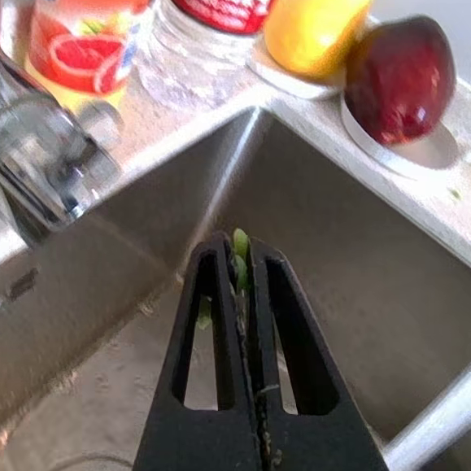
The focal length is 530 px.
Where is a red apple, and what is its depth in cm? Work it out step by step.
Pixel: (401, 77)
Edges: (385, 23), (413, 139)
Size in pixels = sqrt((413 - 385)^2 + (139 - 23)^2) = 119 px
Actual size ≈ 9.1 cm
Distance = focal length * actual size / size in pixels = 530 * 9.1 / 119 = 40.5 cm
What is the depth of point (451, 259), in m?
0.415
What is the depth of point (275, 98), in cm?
42.9
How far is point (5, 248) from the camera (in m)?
0.254
